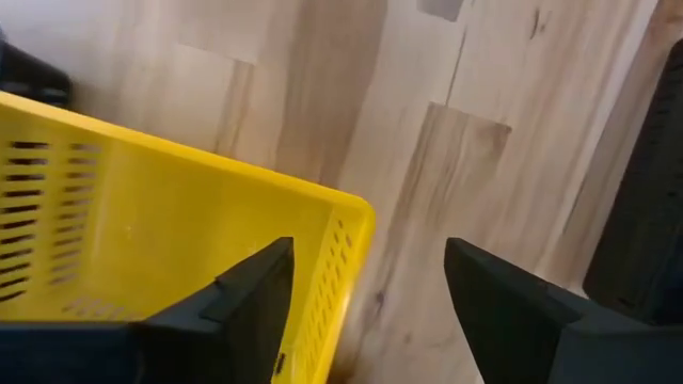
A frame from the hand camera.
Question: Operator question: is the yellow basket at (x=160, y=235) on the right of the gripper?
(a) Yes
(b) No
Answer: b

Question: What forward advance puts the fingertips level with the yellow basket at (x=160, y=235)?
(a) 7.4 centimetres
(b) 4.1 centimetres
Answer: a

